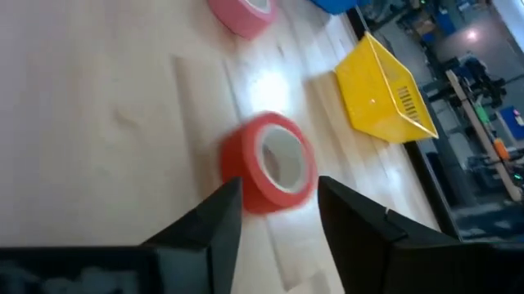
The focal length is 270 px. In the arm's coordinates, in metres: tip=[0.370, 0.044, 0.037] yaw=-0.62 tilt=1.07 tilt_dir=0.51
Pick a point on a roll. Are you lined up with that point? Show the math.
Roll: at (246, 15)
Where the gripper would land if lowered vertically: (217, 220)
Offset right in the image ~ -0.003 m
Offset up in the image ~ 0.158 m
Image right, in the arm's axes = (cos(yaw), sin(yaw)) = (cos(-0.62), sin(-0.62)) = (0.814, -0.581)
Image up, in the arm's axes = (-sin(yaw), cos(yaw)) = (0.581, 0.814)
Move = offset right * image right + offset up * image up = -0.003 * (0.814, -0.581) + 0.158 * (0.581, 0.814) = (0.089, 0.130) m
New position = tip + move = (0.370, 0.044) + (0.089, 0.130) = (0.459, 0.174) m
Length of the move = sqrt(0.089**2 + 0.130**2) = 0.158 m
Lined up (within 0.02 m)? 0.158 >= 0.02, so no
